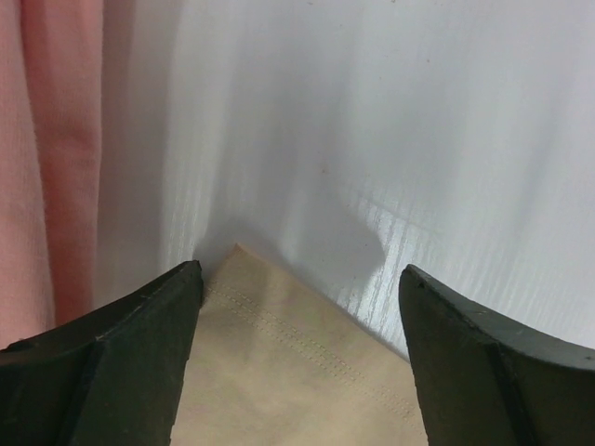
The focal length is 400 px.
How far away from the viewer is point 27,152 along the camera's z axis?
91mm

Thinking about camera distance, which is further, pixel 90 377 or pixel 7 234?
pixel 7 234

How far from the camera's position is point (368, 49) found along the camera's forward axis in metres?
0.142

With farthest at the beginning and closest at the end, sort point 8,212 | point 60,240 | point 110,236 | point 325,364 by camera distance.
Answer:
point 325,364
point 110,236
point 60,240
point 8,212

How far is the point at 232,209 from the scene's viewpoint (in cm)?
14.8

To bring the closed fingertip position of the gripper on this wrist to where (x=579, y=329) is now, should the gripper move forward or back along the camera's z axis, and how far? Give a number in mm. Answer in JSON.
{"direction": "forward", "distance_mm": 34}

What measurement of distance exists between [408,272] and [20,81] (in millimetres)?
120

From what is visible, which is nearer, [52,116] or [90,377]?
[90,377]

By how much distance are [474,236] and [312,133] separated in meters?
0.080

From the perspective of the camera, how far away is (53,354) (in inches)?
2.69

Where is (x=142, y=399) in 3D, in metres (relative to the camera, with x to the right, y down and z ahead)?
(-0.037, 0.042, 0.095)

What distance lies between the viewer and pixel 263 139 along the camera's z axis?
0.473 ft

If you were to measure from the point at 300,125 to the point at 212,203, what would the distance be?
0.043m

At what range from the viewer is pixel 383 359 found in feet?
0.567

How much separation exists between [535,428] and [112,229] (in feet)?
0.446

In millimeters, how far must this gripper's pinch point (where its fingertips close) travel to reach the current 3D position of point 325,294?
19

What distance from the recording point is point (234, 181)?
14.6 centimetres

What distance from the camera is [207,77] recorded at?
137mm

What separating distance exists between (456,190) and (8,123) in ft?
0.477

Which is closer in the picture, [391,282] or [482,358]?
[482,358]

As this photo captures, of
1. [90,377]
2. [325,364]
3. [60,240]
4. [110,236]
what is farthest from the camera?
[325,364]

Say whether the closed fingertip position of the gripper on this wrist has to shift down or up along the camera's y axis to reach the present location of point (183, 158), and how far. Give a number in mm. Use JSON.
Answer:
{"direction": "up", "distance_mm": 42}

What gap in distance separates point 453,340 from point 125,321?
0.076 meters

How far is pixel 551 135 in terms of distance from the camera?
0.159 metres

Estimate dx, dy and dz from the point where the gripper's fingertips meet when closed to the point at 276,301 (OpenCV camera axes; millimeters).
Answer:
(-8, 12, 10)

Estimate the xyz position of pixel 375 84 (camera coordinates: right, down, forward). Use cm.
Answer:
(2.8, -5.0, 14.5)

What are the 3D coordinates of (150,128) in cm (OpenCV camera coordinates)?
(-5.1, -3.3, 13.8)
